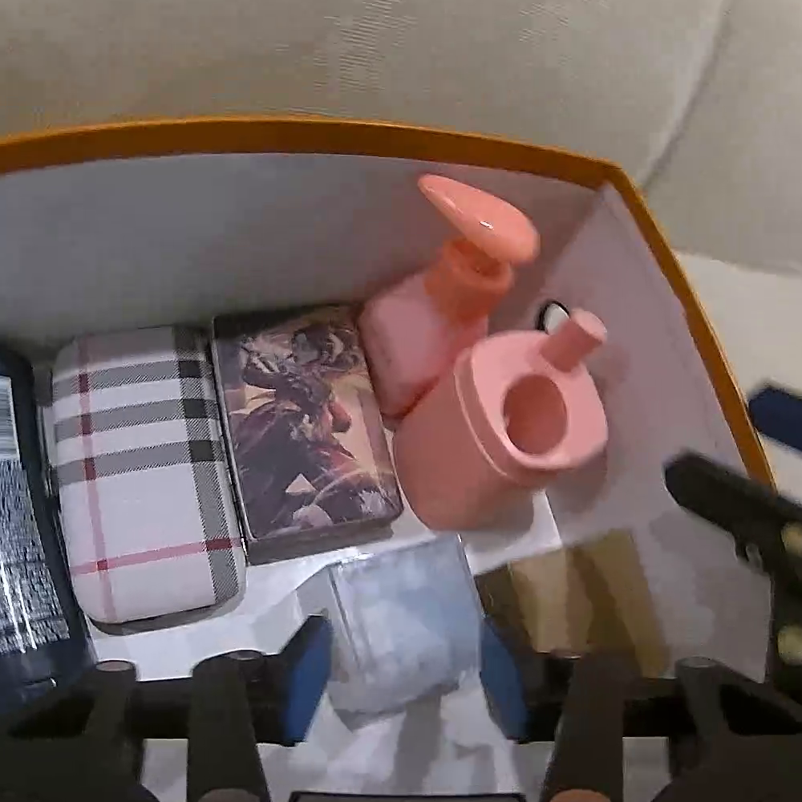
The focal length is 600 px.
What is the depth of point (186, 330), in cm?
20.4
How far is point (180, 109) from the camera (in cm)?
22.2
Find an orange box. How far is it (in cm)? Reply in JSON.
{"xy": [277, 131], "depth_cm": 13.3}
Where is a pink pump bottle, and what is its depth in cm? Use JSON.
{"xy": [445, 305], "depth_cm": 19.4}
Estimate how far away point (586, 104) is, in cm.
29.3
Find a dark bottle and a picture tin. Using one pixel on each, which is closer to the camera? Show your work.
Dark bottle: pixel (0, 514), depth ~ 15.1 cm
Picture tin: pixel (301, 426), depth ~ 20.6 cm
Comparison: 15.1 < 20.6
Answer: dark bottle
